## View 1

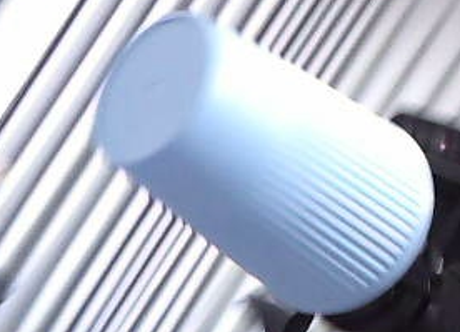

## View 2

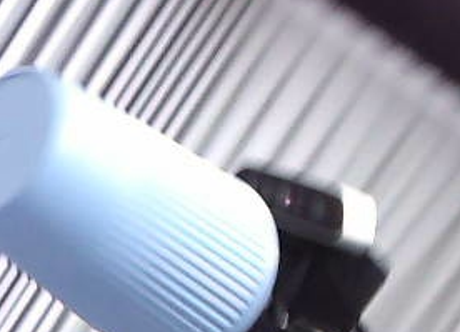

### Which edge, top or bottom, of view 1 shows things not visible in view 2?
bottom

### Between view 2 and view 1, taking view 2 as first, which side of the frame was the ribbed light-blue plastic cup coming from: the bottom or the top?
the bottom

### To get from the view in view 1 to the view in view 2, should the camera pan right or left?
right

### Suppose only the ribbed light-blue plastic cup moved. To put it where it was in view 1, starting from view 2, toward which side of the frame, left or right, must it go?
right

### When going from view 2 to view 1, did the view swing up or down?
down

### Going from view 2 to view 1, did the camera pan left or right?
left

